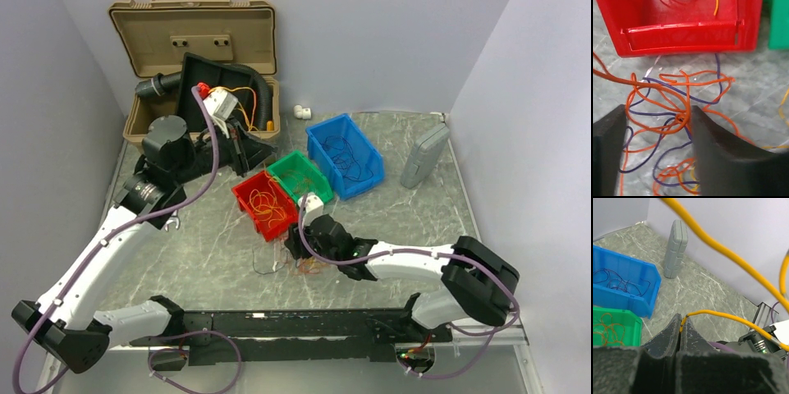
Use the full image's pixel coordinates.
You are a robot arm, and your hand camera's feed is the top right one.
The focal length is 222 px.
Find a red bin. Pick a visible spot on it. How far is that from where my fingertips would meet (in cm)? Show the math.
Where the fingertips would meet: pixel (658, 109), depth ≈ 14.9 cm
Red bin: pixel (681, 37), depth ≈ 18.2 cm
Ahead = object depth − fingertip depth = 18.2 − 14.9 = 3.3 cm
Right of the fingertips ≈ 1.8 cm
Down from the fingertips ≈ -5.5 cm
Distance = √(ahead² + right² + down²) = √(3.3² + 1.8² + (-5.5)²) = 6.7 cm
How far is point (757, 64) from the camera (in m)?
0.20
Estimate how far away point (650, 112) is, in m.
0.22
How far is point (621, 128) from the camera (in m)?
0.13
